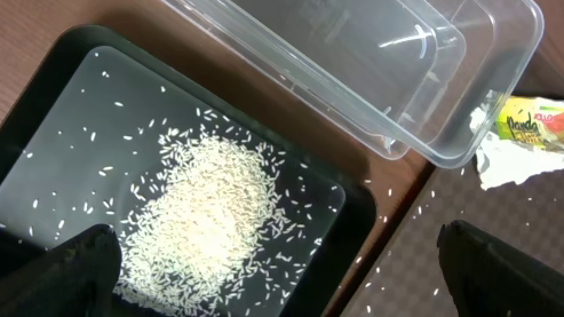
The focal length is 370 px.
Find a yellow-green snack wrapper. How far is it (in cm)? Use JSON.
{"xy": [559, 126], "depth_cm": 36.3}
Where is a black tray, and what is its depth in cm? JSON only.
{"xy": [40, 163], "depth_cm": 27.2}
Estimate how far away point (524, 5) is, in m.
0.252
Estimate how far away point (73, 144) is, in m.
0.277
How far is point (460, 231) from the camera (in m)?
0.083
